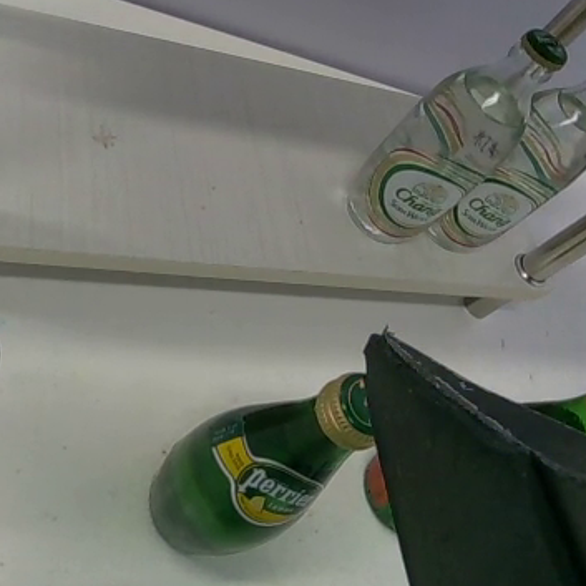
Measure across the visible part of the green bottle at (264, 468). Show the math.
Actual size ≈ 5.9 cm
Opposite edges: (245, 407), (283, 529)
Size in pixels = √((283 - 245)² + (529 - 407)²) = 128 px
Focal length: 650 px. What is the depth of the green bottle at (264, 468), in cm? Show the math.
Distance from the camera = focal length × actual size / size in pixels = 650 × 5.9 / 128 = 30.0 cm
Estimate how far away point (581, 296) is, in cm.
64.6
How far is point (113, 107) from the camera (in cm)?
44.2
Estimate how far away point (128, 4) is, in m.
0.605
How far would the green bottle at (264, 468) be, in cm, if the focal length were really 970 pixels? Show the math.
Distance from the camera = focal length × actual size / size in pixels = 970 × 5.9 / 128 = 44.7 cm
